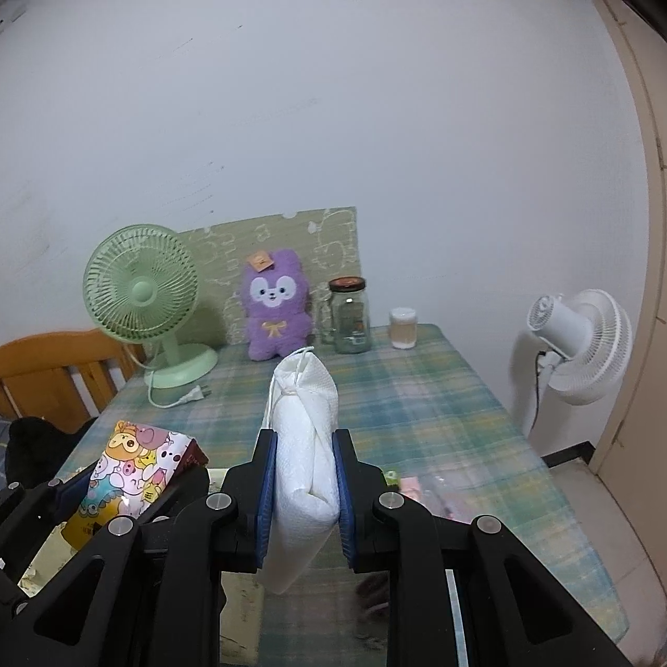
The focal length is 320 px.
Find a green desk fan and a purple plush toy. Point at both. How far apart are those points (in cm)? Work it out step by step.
Green desk fan: at (141, 276), depth ≈ 47.5 cm
Purple plush toy: at (274, 294), depth ≈ 61.6 cm
Gap in the image plane ≈ 21.4 cm
Depth gap = 61.6 - 47.5 = 14.1 cm
Distance = sqrt(gap in the image plane^2 + depth gap^2) = sqrt(21.4^2 + 14.1^2) = 25.6 cm
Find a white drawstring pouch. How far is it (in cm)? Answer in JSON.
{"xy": [300, 410], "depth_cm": 12.1}
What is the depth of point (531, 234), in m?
0.607
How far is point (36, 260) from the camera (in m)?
0.632
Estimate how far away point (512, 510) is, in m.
0.261
